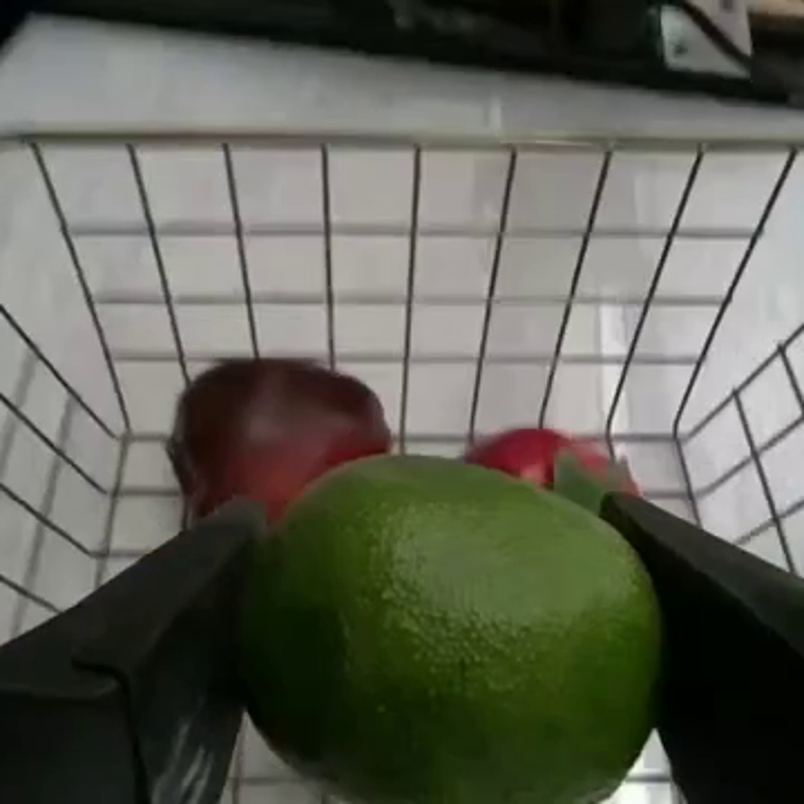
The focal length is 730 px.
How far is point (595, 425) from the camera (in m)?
0.32
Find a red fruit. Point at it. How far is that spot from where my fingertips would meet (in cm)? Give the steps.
Where the fingertips would meet: at (435, 530), depth: about 10.9 cm
Red fruit: at (280, 420), depth: about 23.9 cm
Ahead = object depth - fingertip depth = 23.9 - 10.9 = 13.0 cm
Right of the fingertips: about -3.8 cm
Down from the fingertips: about -1.4 cm
Distance = sqrt(ahead^2 + right^2 + down^2) = sqrt(13.0^2 + (-3.8)^2 + (-1.4)^2) = 13.6 cm
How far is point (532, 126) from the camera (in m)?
0.44
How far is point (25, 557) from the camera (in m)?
0.27
